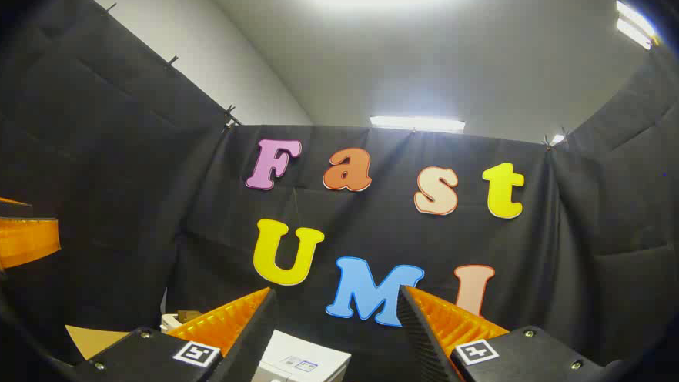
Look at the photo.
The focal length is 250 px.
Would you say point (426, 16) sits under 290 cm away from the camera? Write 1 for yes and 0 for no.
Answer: 1
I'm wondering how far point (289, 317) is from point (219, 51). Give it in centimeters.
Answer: 244.3 cm.
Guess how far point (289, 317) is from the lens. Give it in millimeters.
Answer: 874 mm.
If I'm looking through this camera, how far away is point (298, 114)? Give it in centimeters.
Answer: 313.6 cm.
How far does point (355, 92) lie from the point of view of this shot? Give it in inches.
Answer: 110.3 in.
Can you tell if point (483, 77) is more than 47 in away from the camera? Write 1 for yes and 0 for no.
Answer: 1
